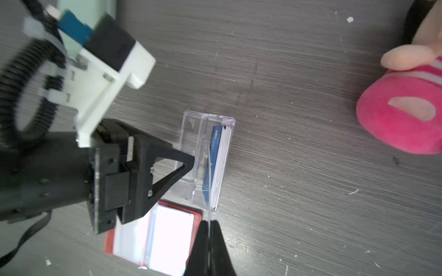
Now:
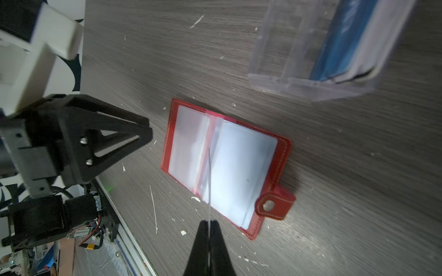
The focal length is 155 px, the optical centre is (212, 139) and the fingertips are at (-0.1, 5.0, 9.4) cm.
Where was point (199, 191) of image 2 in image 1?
[145, 261]
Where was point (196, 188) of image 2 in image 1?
[143, 260]
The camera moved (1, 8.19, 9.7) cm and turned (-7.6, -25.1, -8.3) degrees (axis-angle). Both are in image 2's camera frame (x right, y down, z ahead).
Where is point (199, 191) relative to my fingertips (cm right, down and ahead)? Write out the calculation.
In image 1: (145, 261)
Lens distortion: small, but non-square pixels can throw off triangulation
Depth by eye ~ 19.3 cm
Right of the camera ~ -1.6 cm
Down from the camera ~ 6.1 cm
From the fingertips = (right, down, depth) - fingertips = (-1.6, 6.1, 19.3) - (-0.1, 5.0, 9.4) = (-1.5, 1.1, 9.9) cm
If I closed now, would that point be between the fingertips? no
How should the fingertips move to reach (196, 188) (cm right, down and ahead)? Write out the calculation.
In image 1: (143, 260)
Lens distortion: small, but non-square pixels can throw off triangulation
Depth by eye ~ 19.6 cm
Right of the camera ~ -2.0 cm
Down from the camera ~ 5.8 cm
From the fingertips = (right, down, depth) - fingertips = (-2.0, 5.8, 19.6) - (-0.1, 5.0, 9.4) = (-1.9, 0.8, 10.2) cm
If I closed now, would that point be between the fingertips? no
